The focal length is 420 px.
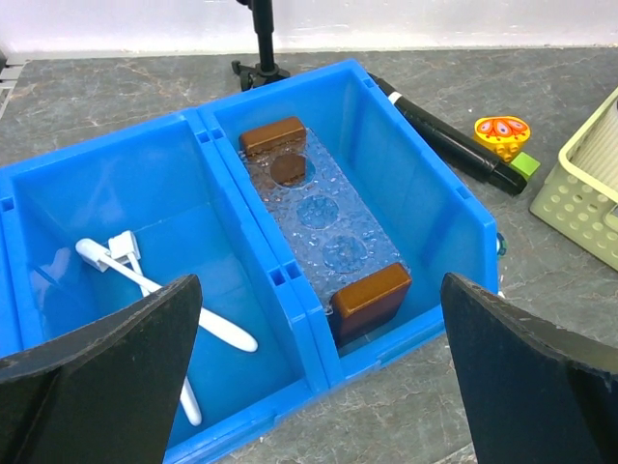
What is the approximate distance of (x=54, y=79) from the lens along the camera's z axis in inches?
20.77

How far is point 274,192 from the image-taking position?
0.354m

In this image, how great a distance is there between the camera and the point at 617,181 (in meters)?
0.391

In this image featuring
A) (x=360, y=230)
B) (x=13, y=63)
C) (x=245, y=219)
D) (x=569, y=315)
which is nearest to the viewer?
(x=245, y=219)

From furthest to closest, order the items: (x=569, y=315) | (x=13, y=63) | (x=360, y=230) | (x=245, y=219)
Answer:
1. (x=13, y=63)
2. (x=569, y=315)
3. (x=360, y=230)
4. (x=245, y=219)

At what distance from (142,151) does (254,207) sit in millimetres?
115

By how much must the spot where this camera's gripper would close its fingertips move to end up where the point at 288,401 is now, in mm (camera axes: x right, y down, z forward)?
(-18, 93, 127)

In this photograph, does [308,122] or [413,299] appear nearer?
[413,299]

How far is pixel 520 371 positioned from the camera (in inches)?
3.46

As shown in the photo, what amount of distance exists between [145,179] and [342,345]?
217mm

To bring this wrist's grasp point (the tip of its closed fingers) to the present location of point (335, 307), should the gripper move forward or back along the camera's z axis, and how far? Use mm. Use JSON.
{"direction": "forward", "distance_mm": 143}

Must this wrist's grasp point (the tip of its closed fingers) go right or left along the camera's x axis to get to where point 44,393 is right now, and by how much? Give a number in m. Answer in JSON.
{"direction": "left", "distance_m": 0.046}

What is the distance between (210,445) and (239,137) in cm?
24.2

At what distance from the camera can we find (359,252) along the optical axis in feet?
1.052

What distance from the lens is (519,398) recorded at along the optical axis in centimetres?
8.8

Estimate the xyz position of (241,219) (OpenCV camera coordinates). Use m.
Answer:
(-0.046, -0.008, 0.287)

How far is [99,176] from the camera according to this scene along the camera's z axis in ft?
1.110

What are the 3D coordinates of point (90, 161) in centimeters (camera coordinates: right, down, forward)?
(-16.7, -5.3, 32.5)

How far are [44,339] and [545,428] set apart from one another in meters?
0.258

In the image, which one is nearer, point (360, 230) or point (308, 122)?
point (360, 230)

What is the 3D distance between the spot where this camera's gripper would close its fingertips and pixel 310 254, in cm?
17.2

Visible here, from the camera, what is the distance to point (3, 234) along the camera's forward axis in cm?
27.9

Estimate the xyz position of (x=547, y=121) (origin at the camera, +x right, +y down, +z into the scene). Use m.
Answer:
(0.297, -0.137, 0.504)

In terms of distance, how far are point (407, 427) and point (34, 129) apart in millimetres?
499

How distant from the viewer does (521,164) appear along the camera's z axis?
17.15 inches

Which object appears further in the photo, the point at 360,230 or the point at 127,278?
the point at 127,278

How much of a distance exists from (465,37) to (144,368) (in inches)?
25.14
